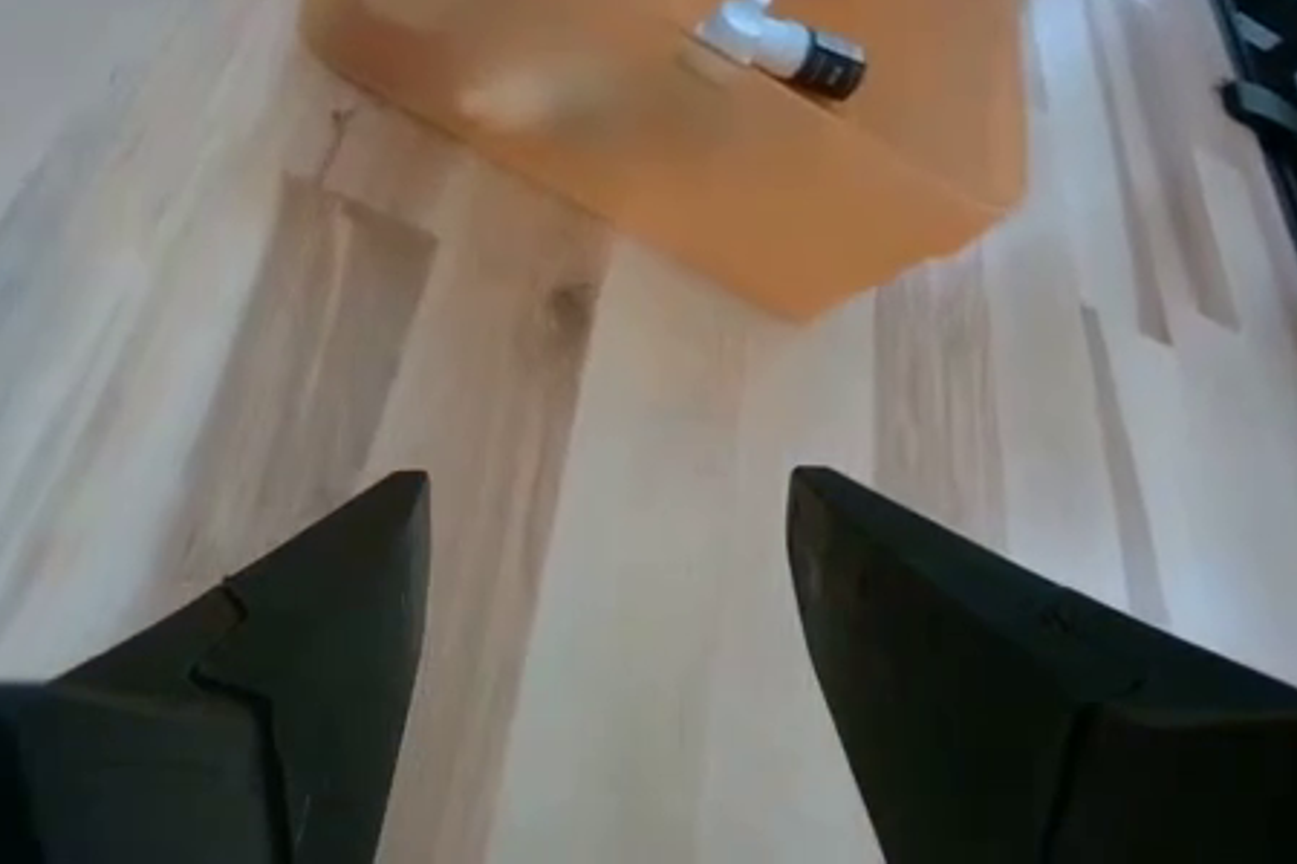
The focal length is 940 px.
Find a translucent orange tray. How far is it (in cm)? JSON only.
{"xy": [515, 30], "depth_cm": 21.2}
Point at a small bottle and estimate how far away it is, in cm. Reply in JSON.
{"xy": [804, 56], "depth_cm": 30.7}
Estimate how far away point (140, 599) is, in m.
0.17
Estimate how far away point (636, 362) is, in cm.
24.0
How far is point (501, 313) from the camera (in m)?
0.23
